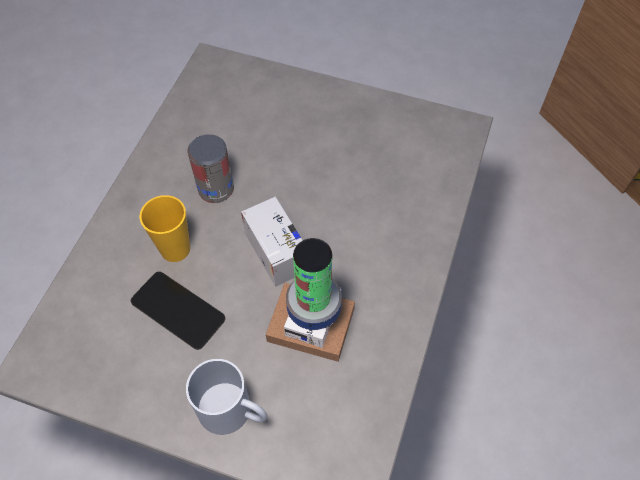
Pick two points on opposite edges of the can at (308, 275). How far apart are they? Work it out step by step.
True span: about 5.0 cm
Edges: (294, 275), (331, 275)
Span in pixels = 331 - 294 = 37 px
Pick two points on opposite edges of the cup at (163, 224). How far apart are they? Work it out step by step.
True span: about 11.2 cm
Edges: (160, 196), (168, 260)
Span in pixels = sqrt((168 - 160)^2 + (260 - 196)^2) = 64 px
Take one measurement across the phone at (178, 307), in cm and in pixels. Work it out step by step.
True span: about 7.4 cm
Edges: (165, 328), (190, 291)
Span in pixels = sqrt((190 - 165)^2 + (328 - 291)^2) = 45 px
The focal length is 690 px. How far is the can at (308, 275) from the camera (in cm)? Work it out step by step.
Depth = focal length * true span / span in pixels = 690 * 5.0 / 37 = 93.2 cm
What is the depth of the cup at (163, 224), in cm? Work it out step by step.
Depth = focal length * true span / span in pixels = 690 * 11.2 / 64 = 120.7 cm
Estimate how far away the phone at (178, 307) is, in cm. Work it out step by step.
Depth = focal length * true span / span in pixels = 690 * 7.4 / 45 = 113.5 cm
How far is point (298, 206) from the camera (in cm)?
124.2
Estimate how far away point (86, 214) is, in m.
1.969
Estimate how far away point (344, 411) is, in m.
1.049
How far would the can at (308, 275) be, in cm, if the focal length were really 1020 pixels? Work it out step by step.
Depth = focal length * true span / span in pixels = 1020 * 5.0 / 37 = 137.8 cm
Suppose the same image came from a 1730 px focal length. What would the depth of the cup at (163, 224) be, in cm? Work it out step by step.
Depth = focal length * true span / span in pixels = 1730 * 11.2 / 64 = 302.8 cm
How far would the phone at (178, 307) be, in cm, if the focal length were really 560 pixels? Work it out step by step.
Depth = focal length * true span / span in pixels = 560 * 7.4 / 45 = 92.1 cm
